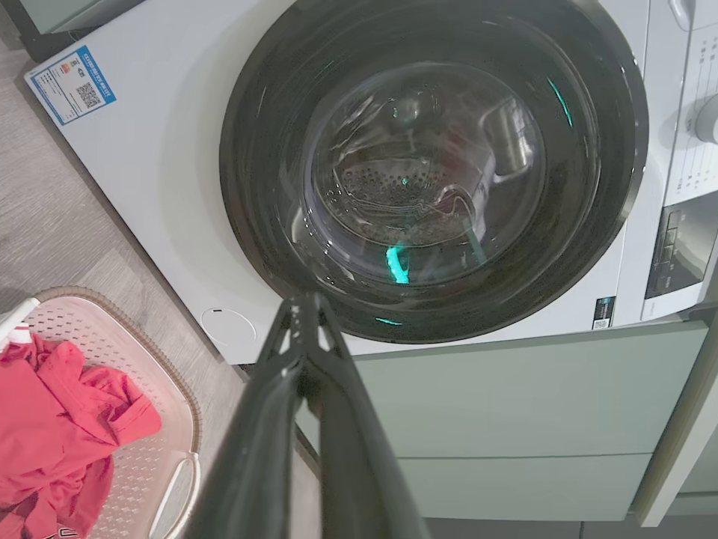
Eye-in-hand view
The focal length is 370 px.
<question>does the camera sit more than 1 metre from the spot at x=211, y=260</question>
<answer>no</answer>
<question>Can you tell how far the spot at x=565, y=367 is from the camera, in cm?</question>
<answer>around 68.6 centimetres</answer>
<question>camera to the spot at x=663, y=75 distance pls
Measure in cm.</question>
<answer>around 37.5 centimetres</answer>
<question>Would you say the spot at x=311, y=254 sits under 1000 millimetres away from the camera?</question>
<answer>yes</answer>
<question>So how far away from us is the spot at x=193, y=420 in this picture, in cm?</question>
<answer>around 47.4 centimetres</answer>
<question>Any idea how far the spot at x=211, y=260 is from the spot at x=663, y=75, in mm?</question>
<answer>around 609 millimetres</answer>
